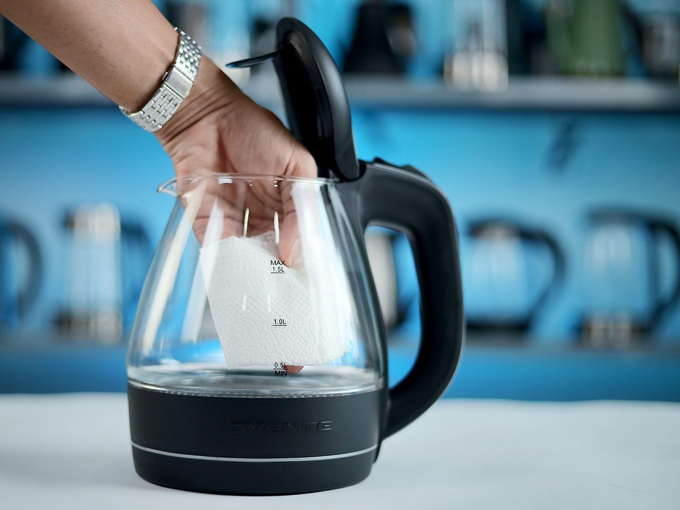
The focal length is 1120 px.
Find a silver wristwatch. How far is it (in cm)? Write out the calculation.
Pixel: (170, 87)
Opposite edges: (144, 128), (197, 44)
Size in the image = sqrt((197 - 144)^2 + (128 - 44)^2) = 99 px
Actual size ≈ 6.4 cm
Depth = focal length * actual size / size in the image = 1120 * 6.4 / 99 = 72.4 cm
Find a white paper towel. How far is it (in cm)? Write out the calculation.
Pixel: (276, 302)
Opposite edges: (199, 262), (349, 338)
Size in the image = sqrt((349 - 199)^2 + (338 - 262)^2) = 168 px
Actual size ≈ 9.6 cm
Depth = focal length * actual size / size in the image = 1120 * 9.6 / 168 = 64.0 cm
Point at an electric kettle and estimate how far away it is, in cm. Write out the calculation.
Pixel: (288, 308)
Opposite edges: (227, 491), (334, 64)
Size in the image = sqrt((334 - 227)^2 + (491 - 64)^2) = 440 px
Actual size ≈ 25.7 cm
Depth = focal length * actual size / size in the image = 1120 * 25.7 / 440 = 65.4 cm
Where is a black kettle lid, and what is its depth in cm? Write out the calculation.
Pixel: (312, 97)
Opposite edges: (280, 21), (348, 180)
Size in the image = sqrt((348 - 280)^2 + (180 - 21)^2) = 173 px
Actual size ≈ 10.6 cm
Depth = focal length * actual size / size in the image = 1120 * 10.6 / 173 = 68.6 cm
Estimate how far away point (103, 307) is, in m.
1.502
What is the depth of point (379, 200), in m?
0.708
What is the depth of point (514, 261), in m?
1.554
